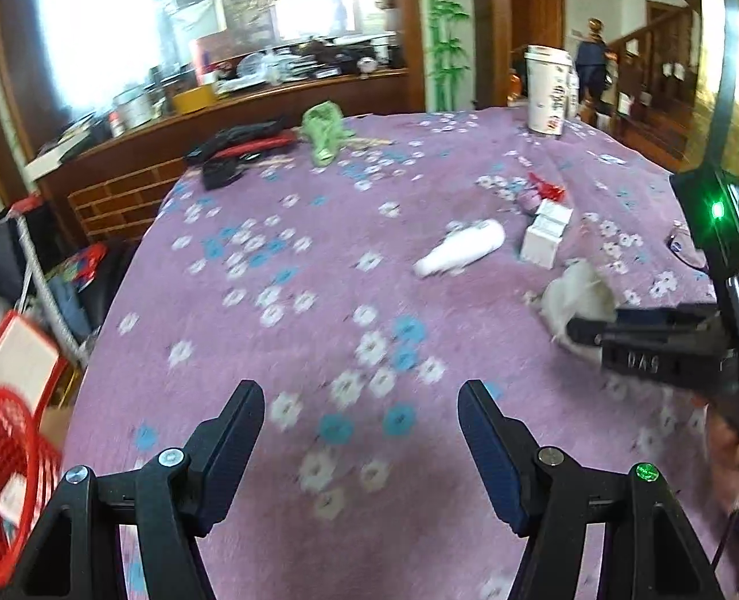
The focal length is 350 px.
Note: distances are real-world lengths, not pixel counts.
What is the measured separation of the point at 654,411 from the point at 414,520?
0.624ft

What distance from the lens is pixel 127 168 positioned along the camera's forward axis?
0.764m

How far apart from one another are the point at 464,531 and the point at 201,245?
388mm

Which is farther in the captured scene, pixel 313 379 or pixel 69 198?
pixel 69 198

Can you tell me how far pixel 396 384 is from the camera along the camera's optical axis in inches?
9.29

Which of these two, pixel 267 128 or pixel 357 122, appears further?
pixel 357 122

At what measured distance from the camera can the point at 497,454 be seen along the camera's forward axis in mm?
80

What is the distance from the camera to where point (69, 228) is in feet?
2.876

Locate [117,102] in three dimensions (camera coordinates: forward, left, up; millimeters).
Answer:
(666, 685, 537)

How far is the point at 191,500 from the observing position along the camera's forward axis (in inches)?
2.45

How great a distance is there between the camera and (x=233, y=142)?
0.543 metres

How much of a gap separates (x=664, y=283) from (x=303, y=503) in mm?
380

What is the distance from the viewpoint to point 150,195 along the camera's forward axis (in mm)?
828

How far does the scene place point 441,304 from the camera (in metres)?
0.286

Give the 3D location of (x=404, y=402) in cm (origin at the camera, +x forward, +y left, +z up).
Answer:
(22.5, -2.3, -6.7)

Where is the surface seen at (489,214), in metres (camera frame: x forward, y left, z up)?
(0.382, -0.138, 0.098)

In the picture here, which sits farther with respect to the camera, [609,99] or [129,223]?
[609,99]

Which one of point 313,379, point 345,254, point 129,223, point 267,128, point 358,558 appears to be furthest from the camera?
point 129,223

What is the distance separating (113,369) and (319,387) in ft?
0.645

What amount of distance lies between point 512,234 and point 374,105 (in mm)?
633

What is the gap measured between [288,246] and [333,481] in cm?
24.7

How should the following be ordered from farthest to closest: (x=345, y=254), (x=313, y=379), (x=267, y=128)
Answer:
1. (x=267, y=128)
2. (x=345, y=254)
3. (x=313, y=379)

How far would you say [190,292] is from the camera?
32.1cm
